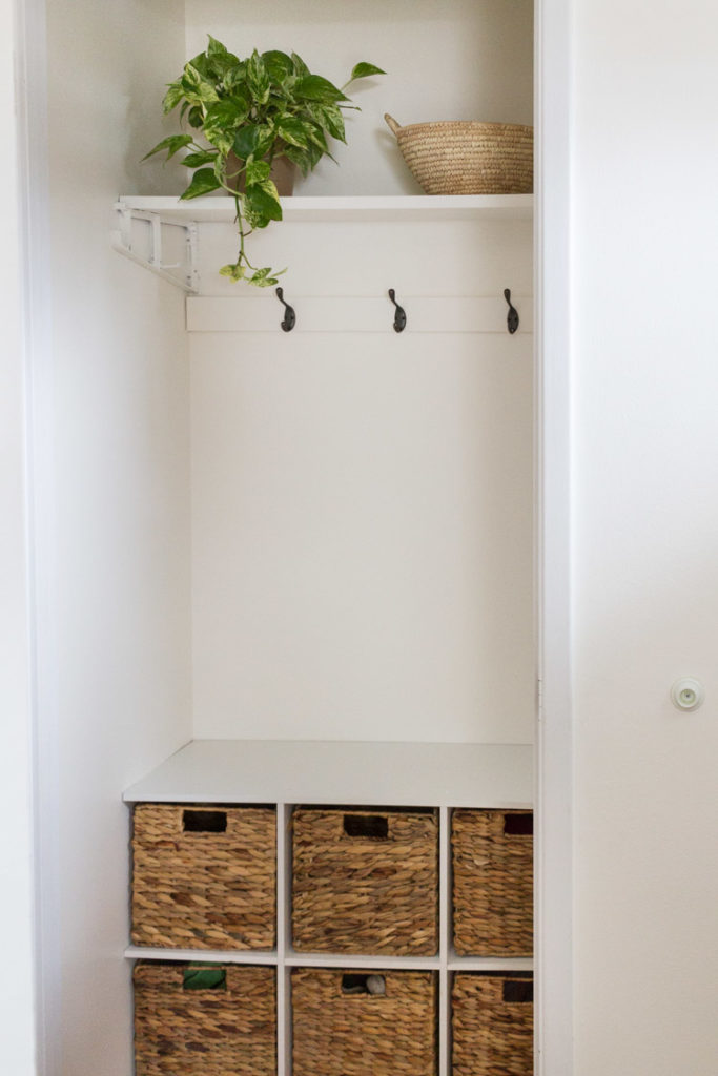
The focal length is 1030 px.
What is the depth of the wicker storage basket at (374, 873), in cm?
205.3
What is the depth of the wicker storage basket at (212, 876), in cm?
206.8
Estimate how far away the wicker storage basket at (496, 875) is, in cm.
203.3
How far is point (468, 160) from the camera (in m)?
2.19
